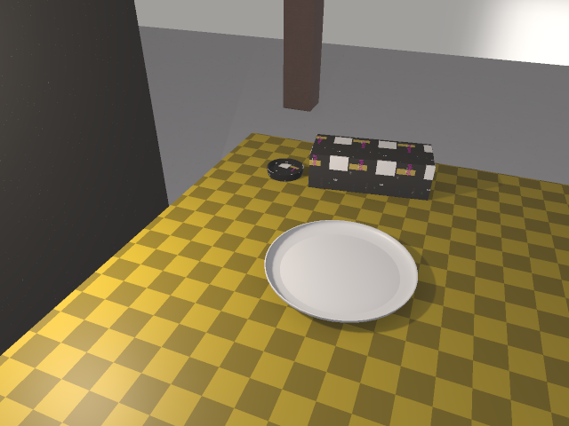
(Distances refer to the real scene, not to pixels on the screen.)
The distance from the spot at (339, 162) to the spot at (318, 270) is 0.28 meters.
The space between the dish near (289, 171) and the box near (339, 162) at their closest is 0.02 meters.
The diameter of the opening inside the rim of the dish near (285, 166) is 0.08 meters.
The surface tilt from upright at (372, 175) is 0°.
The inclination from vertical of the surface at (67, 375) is 90°.
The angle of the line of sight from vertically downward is 56°.
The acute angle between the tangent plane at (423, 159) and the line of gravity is 90°.
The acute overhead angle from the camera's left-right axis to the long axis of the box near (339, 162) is 12°.
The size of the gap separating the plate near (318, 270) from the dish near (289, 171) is 0.19 meters.
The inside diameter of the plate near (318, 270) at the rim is 0.25 meters.
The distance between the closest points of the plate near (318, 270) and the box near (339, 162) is 0.14 meters.
